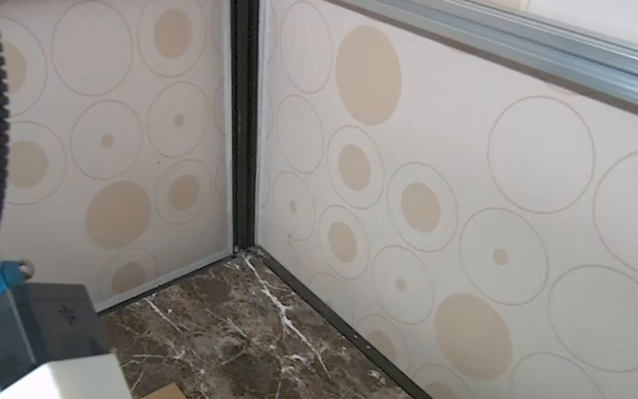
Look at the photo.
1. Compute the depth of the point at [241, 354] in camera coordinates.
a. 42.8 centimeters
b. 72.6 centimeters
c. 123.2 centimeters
b
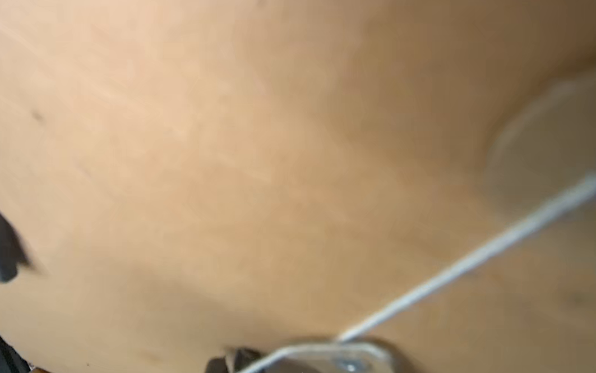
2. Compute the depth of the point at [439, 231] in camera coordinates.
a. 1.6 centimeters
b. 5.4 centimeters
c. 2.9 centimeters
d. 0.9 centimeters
b
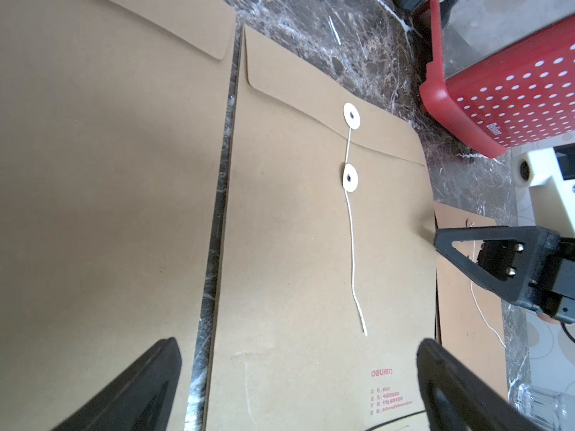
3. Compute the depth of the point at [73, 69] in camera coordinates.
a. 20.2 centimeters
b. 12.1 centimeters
b
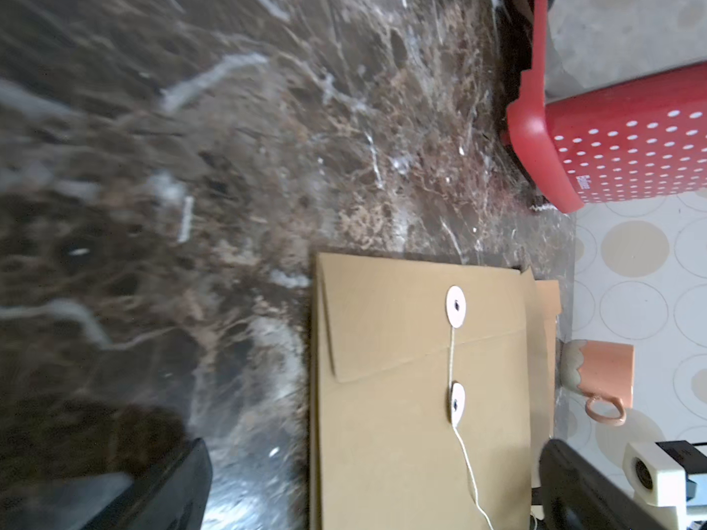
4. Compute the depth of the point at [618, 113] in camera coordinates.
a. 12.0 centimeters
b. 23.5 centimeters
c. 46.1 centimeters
b
